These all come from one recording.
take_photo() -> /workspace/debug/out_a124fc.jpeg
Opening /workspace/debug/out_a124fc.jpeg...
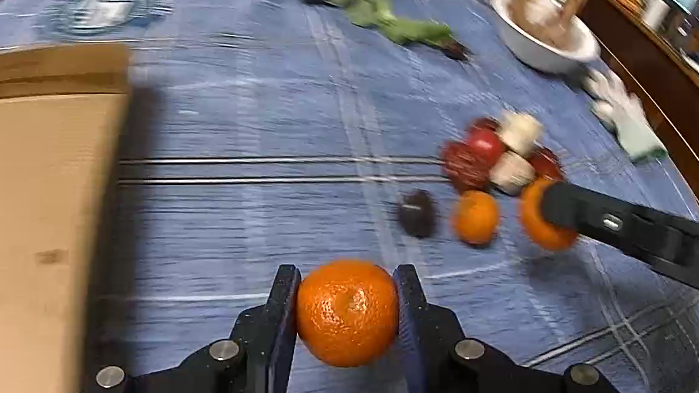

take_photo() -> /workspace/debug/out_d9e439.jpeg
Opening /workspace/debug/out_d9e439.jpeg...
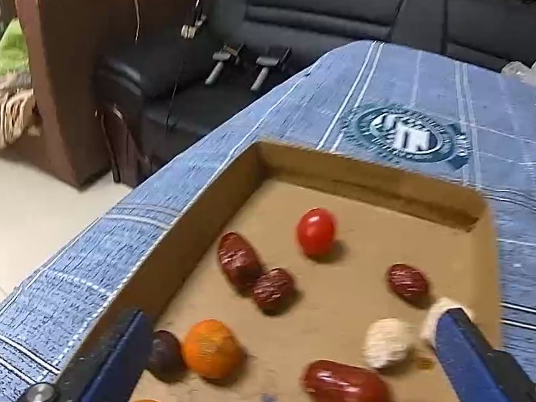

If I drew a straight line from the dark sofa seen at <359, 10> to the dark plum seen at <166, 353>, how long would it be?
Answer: 135.5cm.
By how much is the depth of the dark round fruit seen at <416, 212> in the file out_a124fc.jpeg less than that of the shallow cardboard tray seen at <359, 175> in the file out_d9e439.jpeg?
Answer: 9.9cm.
